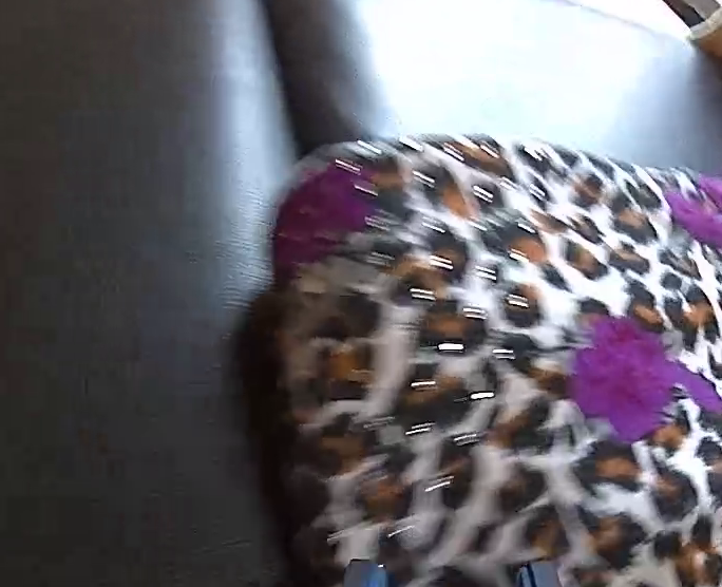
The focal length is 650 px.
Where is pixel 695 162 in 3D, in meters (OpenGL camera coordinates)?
(0.188, 0.082, -0.336)

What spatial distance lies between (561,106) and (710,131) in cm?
13.0

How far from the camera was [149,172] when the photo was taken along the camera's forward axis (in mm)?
224

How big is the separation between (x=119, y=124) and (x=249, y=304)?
10.3cm

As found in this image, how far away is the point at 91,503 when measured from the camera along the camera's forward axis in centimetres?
14.5

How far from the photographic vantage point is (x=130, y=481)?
0.497 ft

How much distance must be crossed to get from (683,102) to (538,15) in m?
0.12

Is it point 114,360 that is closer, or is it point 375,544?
point 375,544

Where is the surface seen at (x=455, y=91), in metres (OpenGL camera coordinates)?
(0.043, 0.100, -0.307)

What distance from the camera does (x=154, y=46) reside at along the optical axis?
0.28 meters

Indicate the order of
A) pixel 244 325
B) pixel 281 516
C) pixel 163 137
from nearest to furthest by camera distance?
pixel 281 516 < pixel 244 325 < pixel 163 137

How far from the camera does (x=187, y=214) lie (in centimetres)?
21.4

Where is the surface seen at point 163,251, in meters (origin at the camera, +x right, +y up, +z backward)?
(-0.063, 0.014, -0.201)

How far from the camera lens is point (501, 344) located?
0.15 metres

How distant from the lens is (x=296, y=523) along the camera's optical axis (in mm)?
145

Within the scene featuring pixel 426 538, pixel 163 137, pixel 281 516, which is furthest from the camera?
pixel 163 137

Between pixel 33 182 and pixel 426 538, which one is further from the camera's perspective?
pixel 33 182

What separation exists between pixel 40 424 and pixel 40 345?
0.03 m

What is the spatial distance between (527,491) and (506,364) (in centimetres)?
3.2

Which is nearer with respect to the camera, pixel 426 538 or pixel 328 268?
pixel 426 538

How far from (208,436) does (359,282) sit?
0.06m

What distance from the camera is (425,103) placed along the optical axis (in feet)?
0.96

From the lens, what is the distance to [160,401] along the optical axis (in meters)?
0.17
